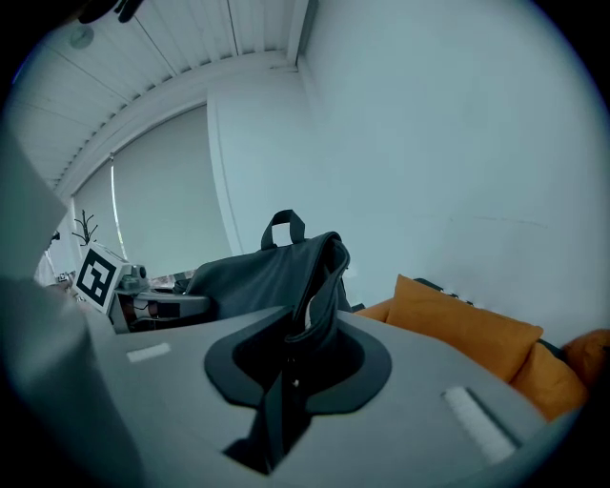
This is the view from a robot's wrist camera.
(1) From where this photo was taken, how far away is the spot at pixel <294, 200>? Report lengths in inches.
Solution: 53.4 in.
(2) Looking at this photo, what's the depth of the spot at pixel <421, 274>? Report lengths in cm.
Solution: 58.5 cm.
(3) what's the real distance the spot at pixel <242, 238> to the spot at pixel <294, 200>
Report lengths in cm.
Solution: 63.0 cm.
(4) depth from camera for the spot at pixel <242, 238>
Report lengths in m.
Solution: 1.340 m.
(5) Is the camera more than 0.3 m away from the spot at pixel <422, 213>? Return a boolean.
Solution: True
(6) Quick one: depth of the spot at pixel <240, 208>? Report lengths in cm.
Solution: 128.8 cm.
